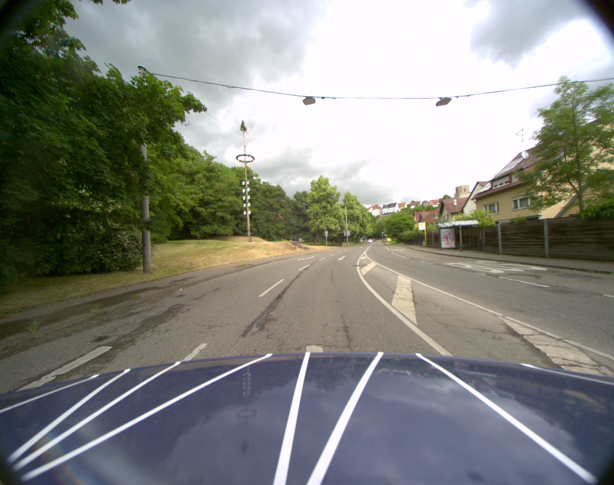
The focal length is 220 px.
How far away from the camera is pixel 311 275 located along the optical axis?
10891 mm

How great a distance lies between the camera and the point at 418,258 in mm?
18073

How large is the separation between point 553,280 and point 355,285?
22.7 ft

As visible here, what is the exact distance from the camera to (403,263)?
14.8 m

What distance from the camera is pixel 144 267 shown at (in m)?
12.1

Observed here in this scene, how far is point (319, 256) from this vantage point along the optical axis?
22.6 m

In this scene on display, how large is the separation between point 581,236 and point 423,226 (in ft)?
66.2

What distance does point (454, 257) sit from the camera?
1632cm

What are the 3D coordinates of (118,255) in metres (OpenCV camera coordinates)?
(-8.98, 0.50, 10.20)

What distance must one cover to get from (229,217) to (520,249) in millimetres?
37445

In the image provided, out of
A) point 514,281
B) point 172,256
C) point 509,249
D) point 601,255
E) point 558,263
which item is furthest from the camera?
point 172,256

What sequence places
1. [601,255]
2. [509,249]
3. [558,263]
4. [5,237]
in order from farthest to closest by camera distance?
1. [509,249]
2. [558,263]
3. [601,255]
4. [5,237]

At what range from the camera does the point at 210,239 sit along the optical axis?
3876cm

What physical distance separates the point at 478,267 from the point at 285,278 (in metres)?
10.1

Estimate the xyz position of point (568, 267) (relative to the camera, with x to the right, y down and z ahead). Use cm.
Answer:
(1097, 93, 908)

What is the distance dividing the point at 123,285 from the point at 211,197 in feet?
99.6

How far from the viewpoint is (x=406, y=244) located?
136 feet

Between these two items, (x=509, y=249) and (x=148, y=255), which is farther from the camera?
(x=509, y=249)

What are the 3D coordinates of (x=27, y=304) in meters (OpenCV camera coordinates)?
(-7.88, 1.68, 6.06)

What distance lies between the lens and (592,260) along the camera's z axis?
9.42 meters

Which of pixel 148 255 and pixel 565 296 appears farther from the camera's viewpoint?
pixel 148 255

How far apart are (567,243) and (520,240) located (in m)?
2.61

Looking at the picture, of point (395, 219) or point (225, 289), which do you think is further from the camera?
point (395, 219)
